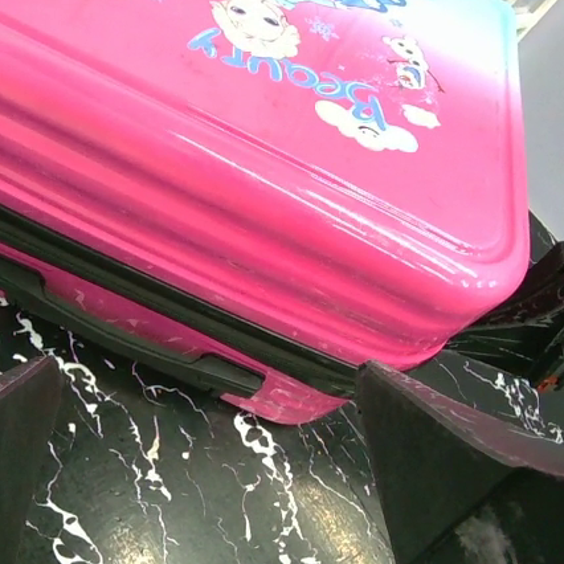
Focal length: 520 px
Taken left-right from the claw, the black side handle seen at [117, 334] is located 2.6 in left.
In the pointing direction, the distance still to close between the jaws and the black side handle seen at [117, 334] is 5.6 in.
